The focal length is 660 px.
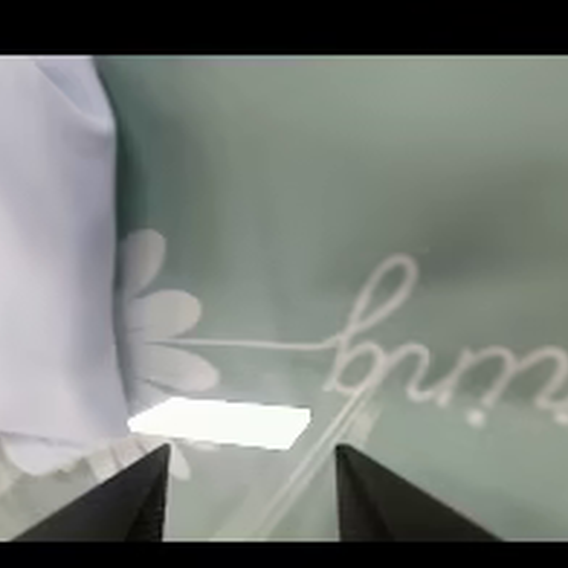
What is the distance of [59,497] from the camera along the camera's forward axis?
0.952 ft

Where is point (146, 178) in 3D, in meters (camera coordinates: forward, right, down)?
(0.196, -0.040, -0.031)

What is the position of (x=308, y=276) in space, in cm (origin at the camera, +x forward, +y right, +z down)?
(18.2, 0.7, -0.2)

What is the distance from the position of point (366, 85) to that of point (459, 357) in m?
0.07

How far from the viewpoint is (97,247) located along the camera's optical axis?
0.21 metres

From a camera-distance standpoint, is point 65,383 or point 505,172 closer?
point 505,172

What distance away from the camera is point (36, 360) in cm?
25.3

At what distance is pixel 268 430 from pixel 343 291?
0.194 ft

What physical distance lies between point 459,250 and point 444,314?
1.7 centimetres

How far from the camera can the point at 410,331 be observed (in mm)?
174

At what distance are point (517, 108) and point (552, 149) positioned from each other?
0.036ft

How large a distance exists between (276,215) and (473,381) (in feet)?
0.22

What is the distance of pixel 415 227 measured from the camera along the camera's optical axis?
0.534ft

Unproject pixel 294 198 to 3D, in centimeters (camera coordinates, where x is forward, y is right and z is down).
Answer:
(17.5, 0.3, -2.2)

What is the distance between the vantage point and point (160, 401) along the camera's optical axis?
0.23m

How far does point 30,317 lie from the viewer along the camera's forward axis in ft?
0.80

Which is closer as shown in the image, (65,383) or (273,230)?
(273,230)

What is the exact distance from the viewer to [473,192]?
153 mm

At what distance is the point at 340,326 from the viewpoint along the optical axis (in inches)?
7.20

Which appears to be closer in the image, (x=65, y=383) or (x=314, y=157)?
(x=314, y=157)

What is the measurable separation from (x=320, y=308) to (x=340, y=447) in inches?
1.62
